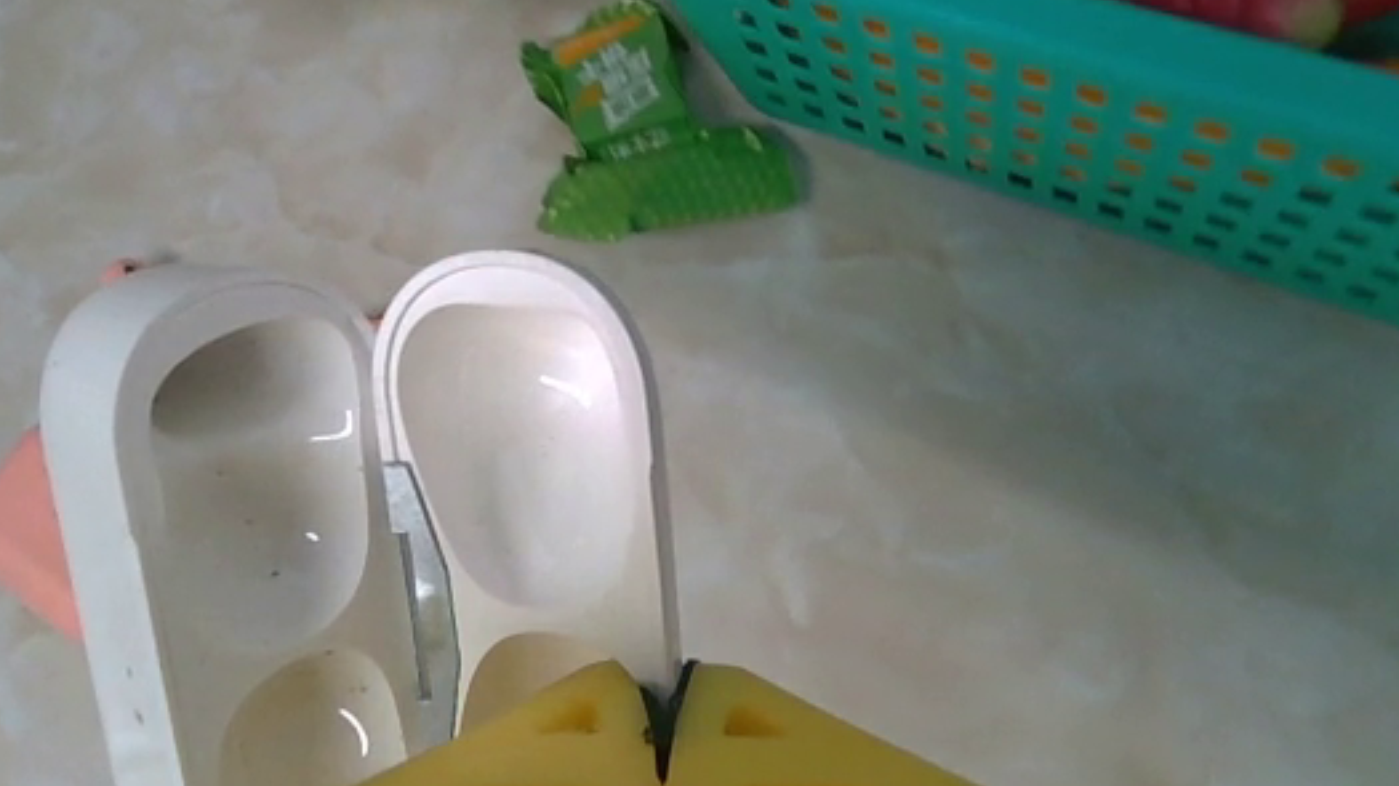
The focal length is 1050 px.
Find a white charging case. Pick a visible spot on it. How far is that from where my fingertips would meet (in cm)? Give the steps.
Where the fingertips would meet: at (668, 727), depth ≈ 9.3 cm
White charging case: at (345, 534), depth ≈ 8.8 cm
Ahead = object depth − fingertip depth = 8.8 − 9.3 = -0.5 cm
Right of the fingertips ≈ -2.7 cm
Down from the fingertips ≈ -1.8 cm
Total distance = √(ahead² + right² + down²) = √((-0.5)² + (-2.7)² + (-1.8)²) = 3.3 cm
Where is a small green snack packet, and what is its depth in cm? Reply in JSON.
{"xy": [651, 171], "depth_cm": 26.5}
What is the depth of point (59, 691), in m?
0.254
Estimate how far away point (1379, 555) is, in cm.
21.7
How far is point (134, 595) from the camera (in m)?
0.075
